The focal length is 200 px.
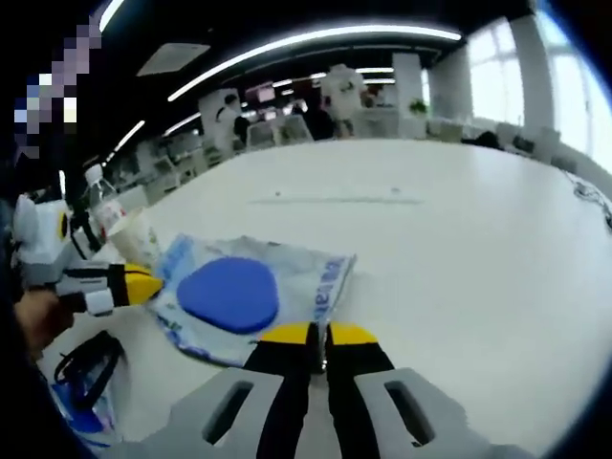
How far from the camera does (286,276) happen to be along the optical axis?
16.4 centimetres

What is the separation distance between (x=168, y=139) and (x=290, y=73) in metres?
3.547

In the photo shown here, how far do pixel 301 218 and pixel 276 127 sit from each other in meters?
2.816

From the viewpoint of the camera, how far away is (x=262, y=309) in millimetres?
138

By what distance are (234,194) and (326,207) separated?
8.98 inches

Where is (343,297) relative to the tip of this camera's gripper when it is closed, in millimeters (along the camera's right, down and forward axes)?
(11, -5, 23)

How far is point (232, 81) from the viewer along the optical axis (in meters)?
3.792

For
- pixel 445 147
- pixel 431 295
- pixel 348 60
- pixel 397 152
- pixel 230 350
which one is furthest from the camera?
pixel 348 60

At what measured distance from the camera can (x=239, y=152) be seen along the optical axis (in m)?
2.755

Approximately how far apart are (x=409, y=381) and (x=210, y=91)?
589.9 centimetres

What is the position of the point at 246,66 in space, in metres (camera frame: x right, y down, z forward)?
(-1.639, -3.956, 3.397)

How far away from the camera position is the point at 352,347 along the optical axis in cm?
8.0

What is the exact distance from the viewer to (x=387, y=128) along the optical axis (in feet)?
5.632

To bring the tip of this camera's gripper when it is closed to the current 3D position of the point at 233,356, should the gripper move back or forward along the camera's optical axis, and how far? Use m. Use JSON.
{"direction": "back", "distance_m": 0.021}

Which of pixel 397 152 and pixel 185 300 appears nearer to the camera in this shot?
pixel 185 300

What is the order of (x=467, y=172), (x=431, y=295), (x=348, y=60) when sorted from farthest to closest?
1. (x=348, y=60)
2. (x=467, y=172)
3. (x=431, y=295)

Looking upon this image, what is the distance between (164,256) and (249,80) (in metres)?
5.560

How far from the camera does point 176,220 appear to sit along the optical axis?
352mm

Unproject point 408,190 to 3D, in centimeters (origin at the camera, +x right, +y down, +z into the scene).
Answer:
(14.9, -6.7, 29.5)

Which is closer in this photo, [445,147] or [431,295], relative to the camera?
[431,295]

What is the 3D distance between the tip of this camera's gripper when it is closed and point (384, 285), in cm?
5.4

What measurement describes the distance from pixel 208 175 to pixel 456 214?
0.764 meters

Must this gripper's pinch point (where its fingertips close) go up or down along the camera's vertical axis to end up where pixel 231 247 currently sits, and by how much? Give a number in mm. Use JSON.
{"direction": "up", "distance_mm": 40}

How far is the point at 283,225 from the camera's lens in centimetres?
25.9

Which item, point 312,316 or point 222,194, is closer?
point 312,316

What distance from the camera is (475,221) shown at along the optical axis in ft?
0.658

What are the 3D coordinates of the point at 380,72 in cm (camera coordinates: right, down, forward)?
(168.6, -418.5, 385.1)
